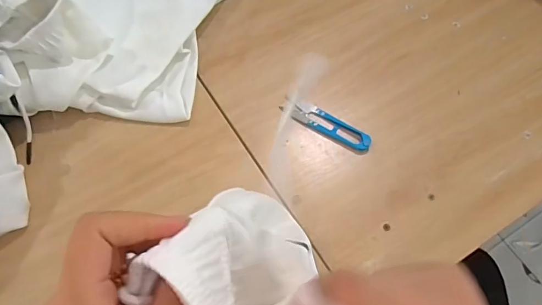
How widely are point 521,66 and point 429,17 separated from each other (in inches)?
5.51

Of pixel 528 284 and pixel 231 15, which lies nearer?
pixel 231 15

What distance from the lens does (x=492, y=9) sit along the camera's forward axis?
0.614m

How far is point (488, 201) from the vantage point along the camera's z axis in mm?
493

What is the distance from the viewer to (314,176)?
19.65 inches

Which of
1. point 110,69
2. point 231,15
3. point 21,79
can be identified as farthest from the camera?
point 231,15

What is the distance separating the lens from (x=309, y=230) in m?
0.473

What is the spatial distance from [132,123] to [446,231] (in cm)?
38.7

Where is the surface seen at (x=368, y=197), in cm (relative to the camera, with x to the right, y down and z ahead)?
(11.2, 5.2, 49.5)

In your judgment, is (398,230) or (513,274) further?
(513,274)

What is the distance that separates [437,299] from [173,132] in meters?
0.404

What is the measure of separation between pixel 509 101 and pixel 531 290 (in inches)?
35.16

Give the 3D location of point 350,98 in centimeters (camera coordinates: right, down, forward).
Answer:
(10.3, -7.0, 55.6)

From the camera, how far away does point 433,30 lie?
0.599 metres

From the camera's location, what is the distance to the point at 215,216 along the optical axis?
0.210 meters

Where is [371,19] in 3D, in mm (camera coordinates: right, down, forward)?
(143, -188, 608)

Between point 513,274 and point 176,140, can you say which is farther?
point 513,274

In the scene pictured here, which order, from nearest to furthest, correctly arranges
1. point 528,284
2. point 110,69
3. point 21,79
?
point 21,79
point 110,69
point 528,284

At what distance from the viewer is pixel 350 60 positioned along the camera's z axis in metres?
0.583

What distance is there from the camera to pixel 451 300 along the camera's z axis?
0.175 m

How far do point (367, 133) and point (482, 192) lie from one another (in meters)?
0.148

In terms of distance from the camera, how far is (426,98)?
55.7 cm

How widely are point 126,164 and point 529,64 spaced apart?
544 millimetres
